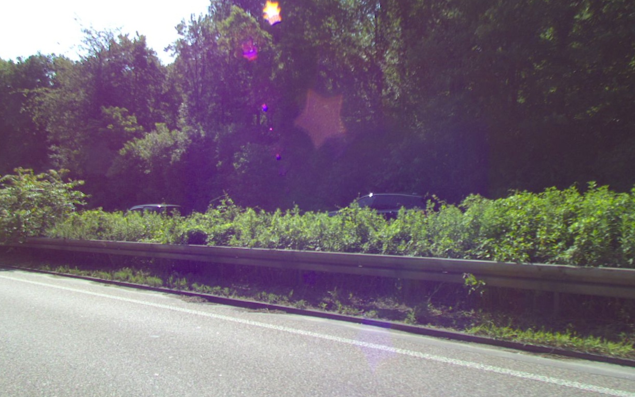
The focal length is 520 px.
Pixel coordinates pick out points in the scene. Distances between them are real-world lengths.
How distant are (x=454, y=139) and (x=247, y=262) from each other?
17.5 metres

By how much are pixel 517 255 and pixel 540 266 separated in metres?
0.42

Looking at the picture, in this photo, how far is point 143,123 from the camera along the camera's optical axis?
57.8 metres

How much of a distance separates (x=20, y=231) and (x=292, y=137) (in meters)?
17.8

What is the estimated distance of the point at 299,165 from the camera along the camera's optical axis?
101ft

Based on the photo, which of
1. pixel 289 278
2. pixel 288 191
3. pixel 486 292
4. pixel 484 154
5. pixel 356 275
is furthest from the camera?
pixel 288 191

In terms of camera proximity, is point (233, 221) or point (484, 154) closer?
point (233, 221)

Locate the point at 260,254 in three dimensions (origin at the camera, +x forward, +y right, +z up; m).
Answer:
(8.80, -0.97, -0.93)

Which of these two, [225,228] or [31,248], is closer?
[225,228]

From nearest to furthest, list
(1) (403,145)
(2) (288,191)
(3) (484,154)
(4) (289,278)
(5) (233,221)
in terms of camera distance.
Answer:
(4) (289,278)
(5) (233,221)
(3) (484,154)
(1) (403,145)
(2) (288,191)

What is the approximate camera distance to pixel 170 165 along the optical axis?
120ft

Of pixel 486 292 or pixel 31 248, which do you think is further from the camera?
pixel 31 248

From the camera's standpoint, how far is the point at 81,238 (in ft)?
41.6

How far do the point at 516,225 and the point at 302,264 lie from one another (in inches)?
127

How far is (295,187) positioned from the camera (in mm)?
30149

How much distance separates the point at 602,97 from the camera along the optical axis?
21.1m

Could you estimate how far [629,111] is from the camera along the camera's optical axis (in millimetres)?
20208

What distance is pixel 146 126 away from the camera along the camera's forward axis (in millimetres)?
56938

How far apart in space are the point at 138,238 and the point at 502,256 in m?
8.79

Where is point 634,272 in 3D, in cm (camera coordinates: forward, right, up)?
(549, 323, -74)

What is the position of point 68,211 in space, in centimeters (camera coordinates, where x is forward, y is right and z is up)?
(1665, -822, -43)

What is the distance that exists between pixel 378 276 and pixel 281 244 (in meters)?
2.22

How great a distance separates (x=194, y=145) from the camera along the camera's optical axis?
119ft
